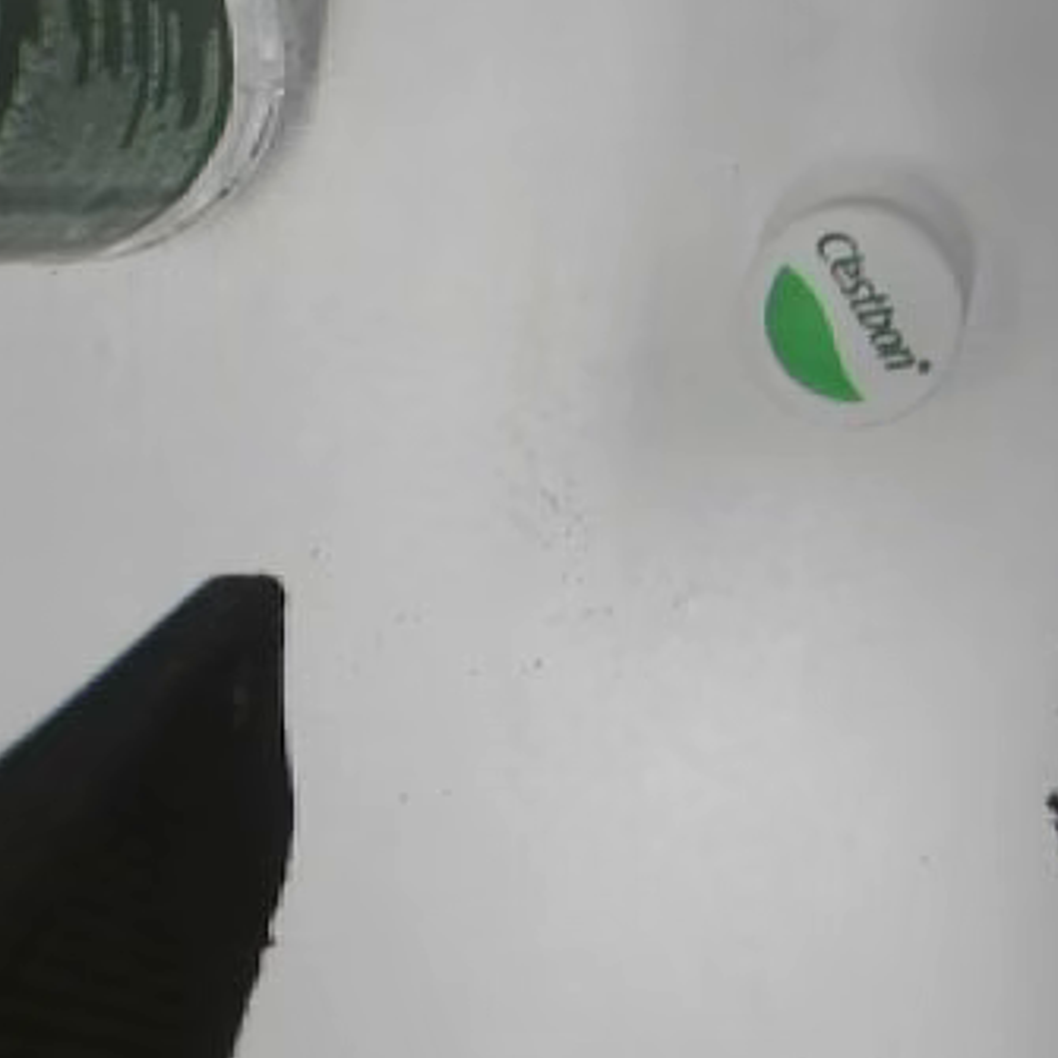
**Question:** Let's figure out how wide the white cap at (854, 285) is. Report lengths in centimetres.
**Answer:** 2.9 centimetres

